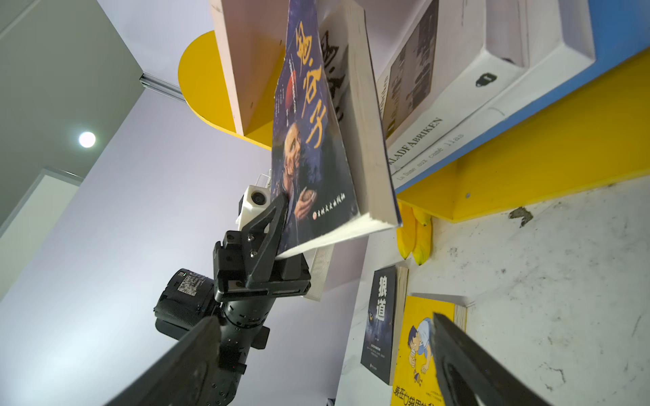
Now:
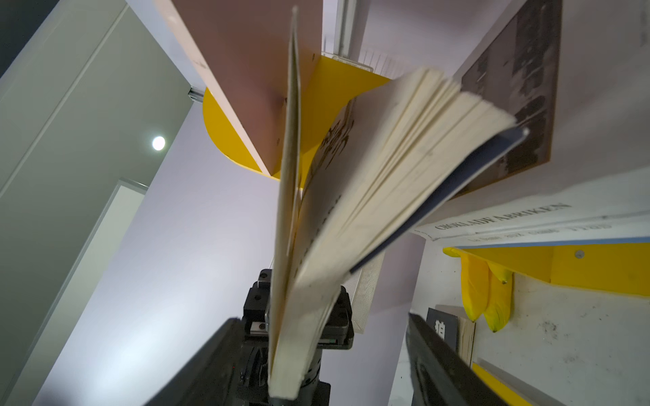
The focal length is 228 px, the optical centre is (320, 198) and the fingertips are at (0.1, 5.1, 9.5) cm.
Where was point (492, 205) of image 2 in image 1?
[404, 131]
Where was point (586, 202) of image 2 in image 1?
[447, 113]
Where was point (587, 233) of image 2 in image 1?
[456, 146]
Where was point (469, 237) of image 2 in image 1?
[397, 175]
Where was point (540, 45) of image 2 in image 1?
[429, 37]
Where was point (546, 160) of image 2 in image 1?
[429, 92]
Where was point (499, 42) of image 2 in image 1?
[411, 40]
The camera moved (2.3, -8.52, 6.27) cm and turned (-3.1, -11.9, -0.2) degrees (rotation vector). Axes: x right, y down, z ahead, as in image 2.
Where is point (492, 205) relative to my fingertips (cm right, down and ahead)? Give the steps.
In image 1: (404, 131)
Lens distortion: small, but non-square pixels can throw off triangulation
Depth ~ 15.6 cm
Right of the camera = (x - centre x) * depth / focal length = (492 - 320) * 15.6 / 228 = 11.8 cm
Down from the camera = (y - centre y) * depth / focal length = (205 - 198) * 15.6 / 228 = 0.5 cm
From the fingertips = (right, down, depth) - fingertips = (11.8, 0.5, 15.6) - (0.1, 5.1, 9.5) = (11.7, -4.6, 6.1) cm
Between the fingers? no
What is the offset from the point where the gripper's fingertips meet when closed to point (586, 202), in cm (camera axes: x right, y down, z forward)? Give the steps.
In image 1: (447, 113)
Lens distortion: small, but non-square pixels can throw off triangulation
Depth ~ 11.5 cm
Right of the camera = (x - centre x) * depth / focal length = (586 - 320) * 11.5 / 228 = 13.4 cm
Down from the camera = (y - centre y) * depth / focal length = (202 - 198) * 11.5 / 228 = 0.2 cm
From the fingertips = (right, down, depth) - fingertips = (13.4, 0.2, 11.5) - (0.1, 5.1, 9.5) = (13.3, -4.9, 2.0) cm
Between the fingers? no
